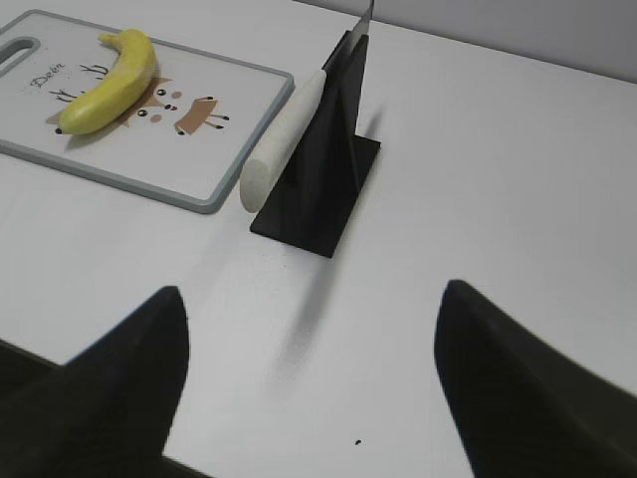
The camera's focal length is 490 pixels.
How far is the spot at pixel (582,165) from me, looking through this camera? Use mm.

504

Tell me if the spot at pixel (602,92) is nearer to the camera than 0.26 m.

No.

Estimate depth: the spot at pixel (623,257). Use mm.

433

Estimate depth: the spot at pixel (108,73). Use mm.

554

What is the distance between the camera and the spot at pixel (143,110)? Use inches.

20.4

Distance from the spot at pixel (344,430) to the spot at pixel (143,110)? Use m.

0.378

